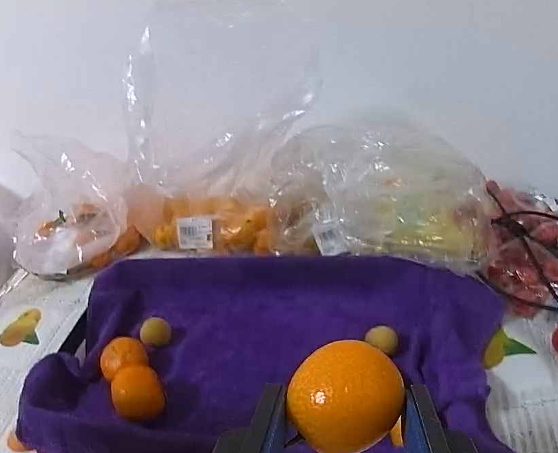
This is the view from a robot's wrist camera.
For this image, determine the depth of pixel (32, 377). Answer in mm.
292mm.
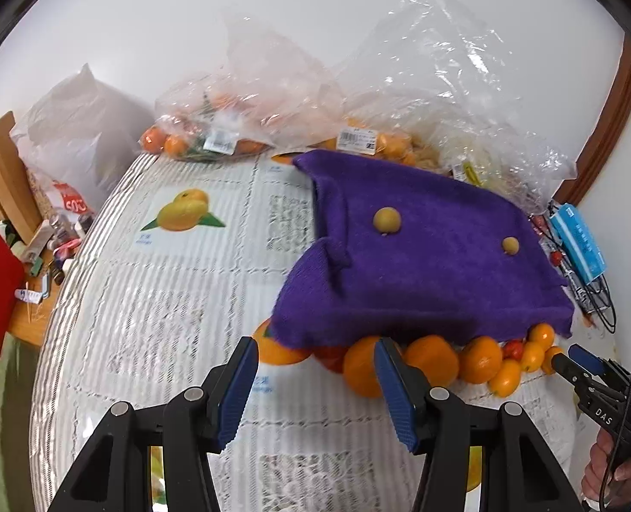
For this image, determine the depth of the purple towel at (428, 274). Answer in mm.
241mm.
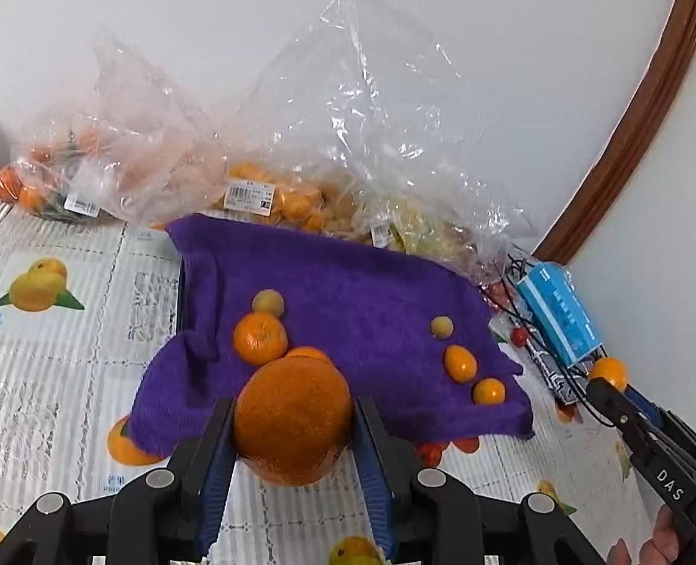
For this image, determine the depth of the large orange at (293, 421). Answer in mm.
98mm.
